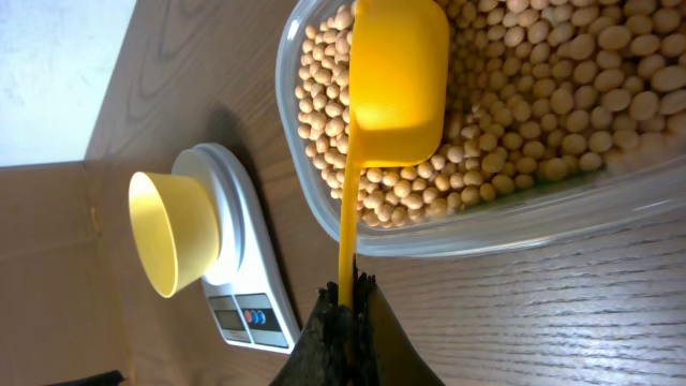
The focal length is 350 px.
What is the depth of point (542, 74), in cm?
11.8
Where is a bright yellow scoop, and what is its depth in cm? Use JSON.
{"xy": [399, 55], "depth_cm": 10.8}
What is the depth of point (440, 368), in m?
0.22
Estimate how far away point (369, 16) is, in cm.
11.0
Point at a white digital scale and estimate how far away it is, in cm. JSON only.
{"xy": [243, 288], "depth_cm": 34.3}
